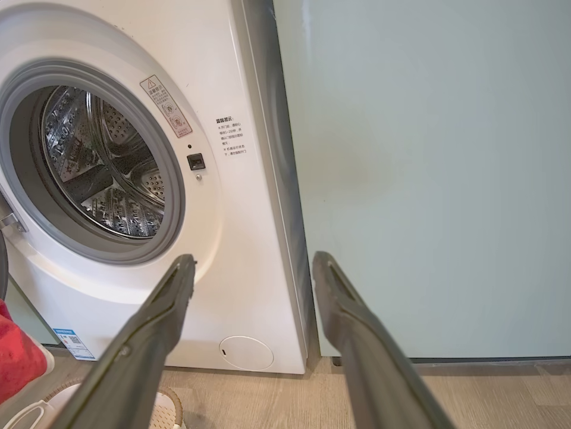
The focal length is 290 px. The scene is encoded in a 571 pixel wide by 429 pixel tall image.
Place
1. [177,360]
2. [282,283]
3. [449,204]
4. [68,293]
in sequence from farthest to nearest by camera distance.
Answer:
[177,360], [68,293], [282,283], [449,204]

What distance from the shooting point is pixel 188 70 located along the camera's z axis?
324mm

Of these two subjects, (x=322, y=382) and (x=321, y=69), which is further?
(x=322, y=382)

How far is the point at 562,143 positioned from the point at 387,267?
24.6cm

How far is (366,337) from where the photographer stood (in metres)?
0.072

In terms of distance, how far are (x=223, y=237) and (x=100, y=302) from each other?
0.339 metres

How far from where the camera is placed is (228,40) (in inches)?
12.11

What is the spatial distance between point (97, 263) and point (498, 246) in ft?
2.155

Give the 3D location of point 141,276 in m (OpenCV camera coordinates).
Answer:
(-0.272, 0.118, 0.527)

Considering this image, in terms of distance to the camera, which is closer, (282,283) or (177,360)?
(282,283)

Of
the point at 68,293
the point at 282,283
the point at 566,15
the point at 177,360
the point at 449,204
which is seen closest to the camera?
the point at 566,15

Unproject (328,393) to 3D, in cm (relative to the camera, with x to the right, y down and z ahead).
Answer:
(8.4, 35.1, 58.2)

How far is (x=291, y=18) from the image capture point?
301 millimetres

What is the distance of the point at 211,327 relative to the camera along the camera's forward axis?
54.9cm

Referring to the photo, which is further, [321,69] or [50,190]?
[50,190]

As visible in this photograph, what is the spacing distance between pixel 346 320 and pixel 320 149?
12.19 inches

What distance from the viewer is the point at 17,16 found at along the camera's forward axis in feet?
1.029

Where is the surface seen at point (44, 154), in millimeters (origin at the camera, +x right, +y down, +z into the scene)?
(-458, -115, 498)

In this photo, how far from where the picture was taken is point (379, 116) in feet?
1.133

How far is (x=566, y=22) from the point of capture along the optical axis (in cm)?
29.4

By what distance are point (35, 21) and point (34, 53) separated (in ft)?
0.143

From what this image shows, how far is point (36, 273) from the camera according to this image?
53.8cm

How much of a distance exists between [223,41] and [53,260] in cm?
53.6
